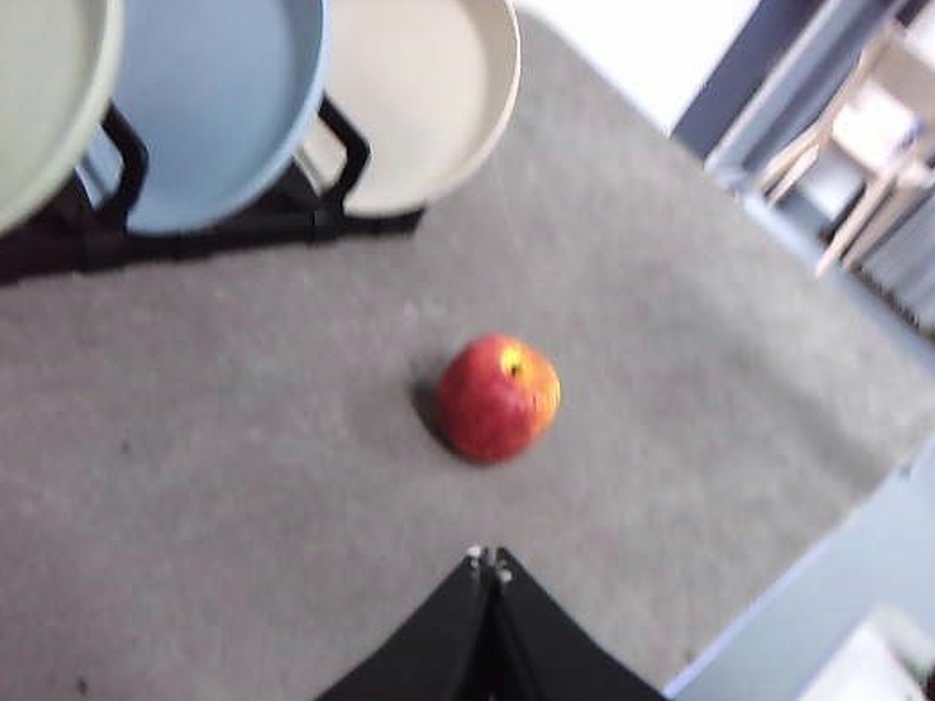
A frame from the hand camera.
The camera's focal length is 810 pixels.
Prompt: Side offset from my fingertips to the rack located at (72,236) (centimeters)? Answer in JSON. Use signs: + is right.
Response: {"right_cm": -23.0}

Prompt: How much further along its pointing direction must the tool tip go to reach the level of the rack located at (72,236) (centimeters)? Answer in JSON.
Response: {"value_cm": 34.8}

